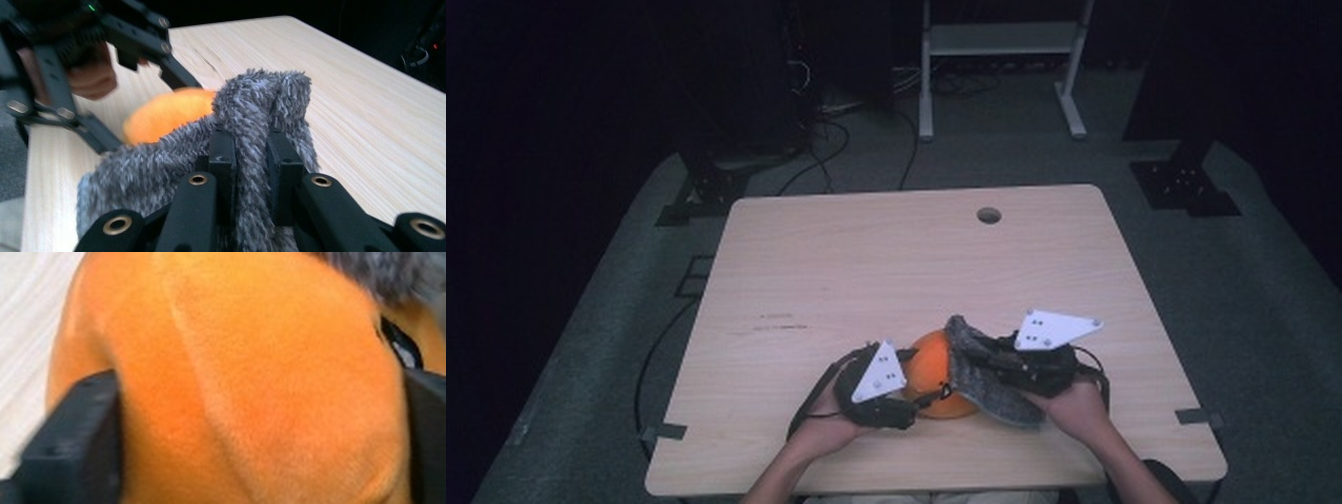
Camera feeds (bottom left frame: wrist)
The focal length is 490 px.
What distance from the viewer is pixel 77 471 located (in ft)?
0.209

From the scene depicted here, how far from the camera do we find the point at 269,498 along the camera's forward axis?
7.6 centimetres

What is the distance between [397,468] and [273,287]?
0.038 m

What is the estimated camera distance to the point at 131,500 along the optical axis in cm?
8.4

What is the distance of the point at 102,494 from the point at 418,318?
72 mm

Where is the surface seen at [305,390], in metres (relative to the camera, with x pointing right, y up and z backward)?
(0.013, -0.002, -0.081)

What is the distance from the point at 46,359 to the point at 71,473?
0.221 m

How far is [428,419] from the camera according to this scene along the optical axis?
0.278ft

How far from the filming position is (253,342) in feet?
0.268

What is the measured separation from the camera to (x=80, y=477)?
0.210 ft

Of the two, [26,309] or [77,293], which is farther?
[26,309]

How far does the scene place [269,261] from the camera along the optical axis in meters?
0.089

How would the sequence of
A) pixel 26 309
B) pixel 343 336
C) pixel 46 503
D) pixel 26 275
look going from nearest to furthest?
pixel 46 503 → pixel 343 336 → pixel 26 309 → pixel 26 275

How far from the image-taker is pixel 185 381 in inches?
3.16

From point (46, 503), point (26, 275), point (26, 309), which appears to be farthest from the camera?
point (26, 275)

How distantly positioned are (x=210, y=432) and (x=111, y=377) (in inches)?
0.88

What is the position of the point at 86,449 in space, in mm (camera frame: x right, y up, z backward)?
(-19, -10, -67)

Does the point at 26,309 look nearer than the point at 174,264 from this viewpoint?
No

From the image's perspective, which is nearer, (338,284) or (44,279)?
(338,284)

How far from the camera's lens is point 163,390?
3.20 inches

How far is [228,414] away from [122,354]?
0.074ft

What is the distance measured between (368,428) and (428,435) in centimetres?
1.2

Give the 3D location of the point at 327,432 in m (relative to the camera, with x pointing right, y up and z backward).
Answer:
(0.017, -0.009, -0.079)
